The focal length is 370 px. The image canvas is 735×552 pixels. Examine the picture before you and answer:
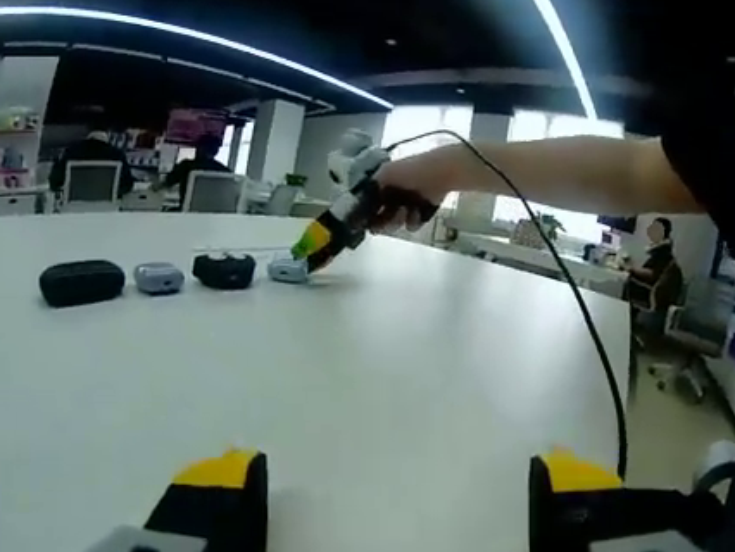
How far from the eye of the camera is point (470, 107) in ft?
16.770

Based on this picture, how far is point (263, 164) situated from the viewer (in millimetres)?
6256

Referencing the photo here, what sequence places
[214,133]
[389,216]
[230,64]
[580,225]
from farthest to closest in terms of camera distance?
[230,64]
[580,225]
[214,133]
[389,216]

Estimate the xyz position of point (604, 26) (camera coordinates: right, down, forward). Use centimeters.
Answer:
(195.4, -217.4, 205.3)

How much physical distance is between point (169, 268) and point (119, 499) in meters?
0.273

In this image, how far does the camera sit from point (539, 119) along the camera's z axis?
4.434 meters

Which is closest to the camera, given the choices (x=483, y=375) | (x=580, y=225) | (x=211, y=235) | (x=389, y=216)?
(x=483, y=375)

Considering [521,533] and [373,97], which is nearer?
[521,533]

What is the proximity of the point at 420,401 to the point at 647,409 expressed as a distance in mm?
2379

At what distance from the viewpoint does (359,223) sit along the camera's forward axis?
441 mm

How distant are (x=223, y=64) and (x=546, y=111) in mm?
4765

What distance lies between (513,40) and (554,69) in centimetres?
75.8

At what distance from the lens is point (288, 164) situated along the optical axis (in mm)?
6674

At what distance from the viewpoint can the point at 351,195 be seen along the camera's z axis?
42.8cm

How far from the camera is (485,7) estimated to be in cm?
245.3

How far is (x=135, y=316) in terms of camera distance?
251 millimetres

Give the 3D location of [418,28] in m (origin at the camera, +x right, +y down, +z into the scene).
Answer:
(0.473, -2.591, 3.133)

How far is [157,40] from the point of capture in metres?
3.424

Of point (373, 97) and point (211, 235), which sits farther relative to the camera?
point (373, 97)

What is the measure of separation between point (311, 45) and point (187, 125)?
77.32 inches

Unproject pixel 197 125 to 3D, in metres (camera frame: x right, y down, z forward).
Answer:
(-1.546, -1.353, 2.818)

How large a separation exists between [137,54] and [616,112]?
660.0 centimetres

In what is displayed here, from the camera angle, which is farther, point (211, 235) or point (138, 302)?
point (211, 235)
